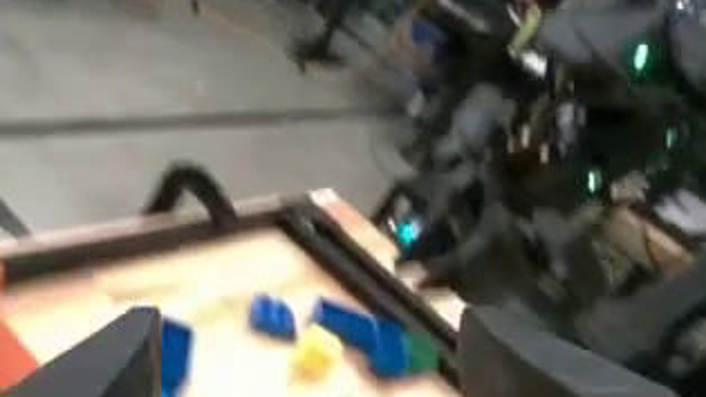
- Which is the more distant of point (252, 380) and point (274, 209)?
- Point (274, 209), I'd say.
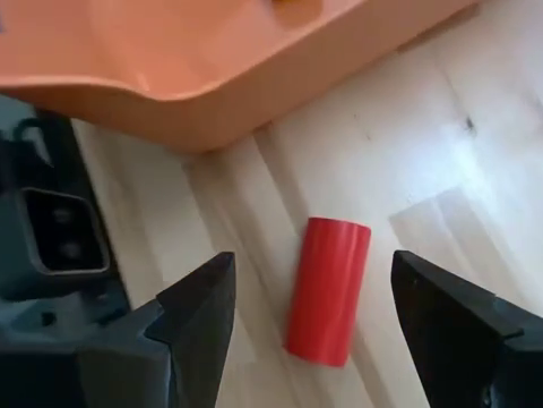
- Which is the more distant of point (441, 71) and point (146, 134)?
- Point (441, 71), I'd say.
